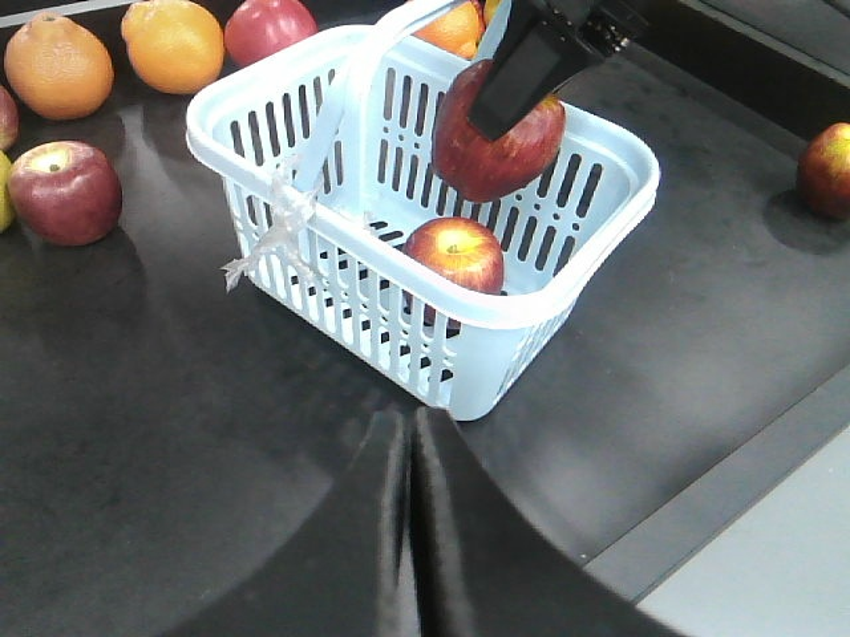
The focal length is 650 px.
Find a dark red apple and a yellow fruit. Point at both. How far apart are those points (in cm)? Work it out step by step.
Dark red apple: pixel (825, 159), depth ≈ 56.9 cm
Yellow fruit: pixel (173, 36), depth ≈ 62.7 cm
Difference in the image plane ≈ 60.3 cm
Depth difference = 62.7 − 56.9 = 5.8 cm
Straight-line distance = √(difference in the image plane² + depth difference²) = √(60.3² + 5.8²) = 60.6 cm
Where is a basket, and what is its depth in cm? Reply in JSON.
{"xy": [367, 297], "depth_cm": 40.2}
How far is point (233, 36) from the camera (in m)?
0.656
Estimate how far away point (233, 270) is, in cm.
38.0
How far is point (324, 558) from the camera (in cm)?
7.1
